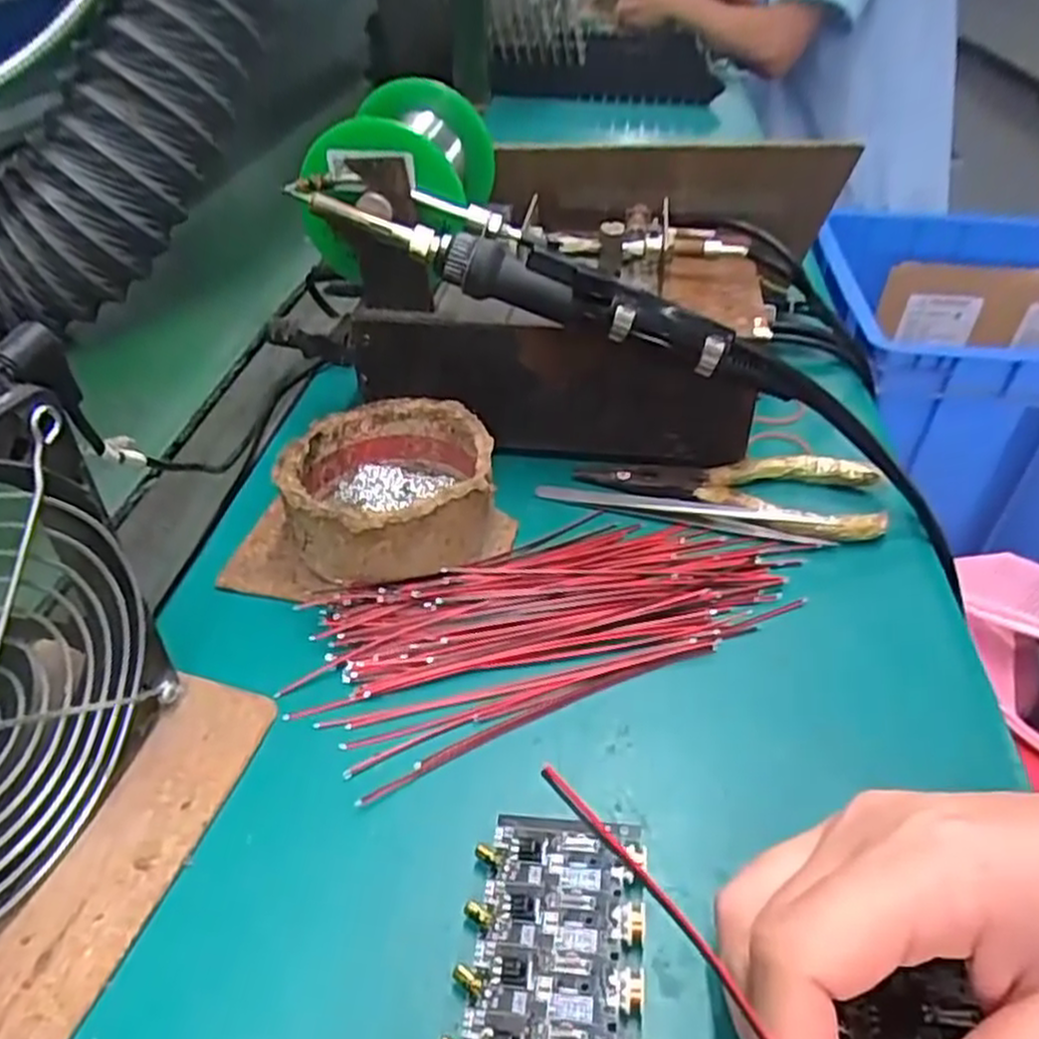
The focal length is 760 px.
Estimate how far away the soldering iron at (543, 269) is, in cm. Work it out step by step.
Opposite edges: (292, 194), (745, 347)
Real span parallel to the image plane: about 18.9 cm
Span in pixels = sqrt((745 - 292)^2 + (347 - 194)^2) = 478 px
Distance = focal length * real span / span in pixels = 760 * 18.9 / 478 = 30.1 cm
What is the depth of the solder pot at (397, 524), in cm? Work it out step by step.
Opposite edges: (273, 480), (493, 480)
Real span parallel to the image plane: about 9.0 cm
Span in pixels = 493 - 273 = 220 px
Distance = focal length * real span / span in pixels = 760 * 9.0 / 220 = 31.1 cm
